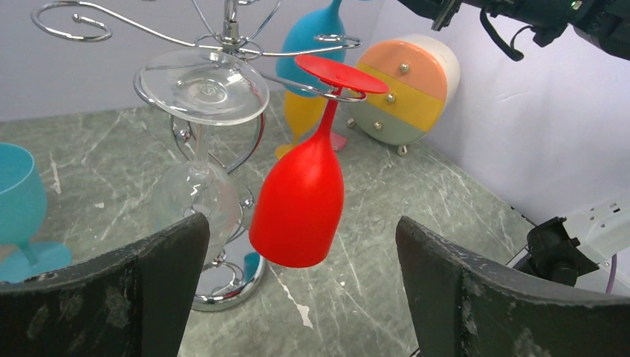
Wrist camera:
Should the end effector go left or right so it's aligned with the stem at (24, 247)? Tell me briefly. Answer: With the gripper as reference, the stem at (24, 247) sits to the left.
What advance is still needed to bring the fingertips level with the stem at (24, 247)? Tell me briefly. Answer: The approach-axis offset between the TCP and the stem at (24, 247) is 9.2 centimeters.
